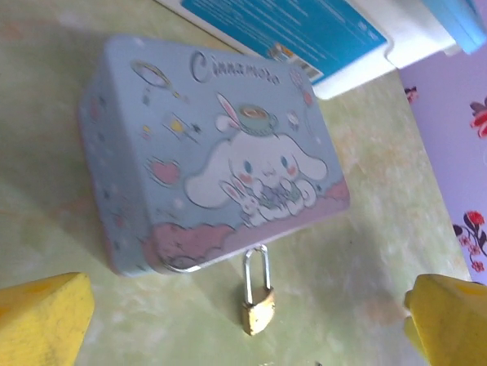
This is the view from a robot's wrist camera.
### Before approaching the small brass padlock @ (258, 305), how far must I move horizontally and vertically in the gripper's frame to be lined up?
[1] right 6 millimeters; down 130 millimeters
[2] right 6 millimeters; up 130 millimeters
[1]

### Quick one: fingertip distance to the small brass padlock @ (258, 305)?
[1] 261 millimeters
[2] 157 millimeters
[2]

